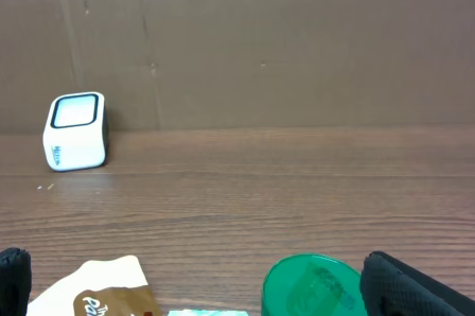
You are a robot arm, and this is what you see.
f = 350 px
<question>Identify whether the packet at [99, 302] is left or right of the gripper in the image.</question>
<answer>left</answer>
<question>Looking through the gripper camera, what's the vertical distance between the gripper's aim line and the packet at [99, 302]? Roughly is fine.</question>
<answer>6 in down</answer>
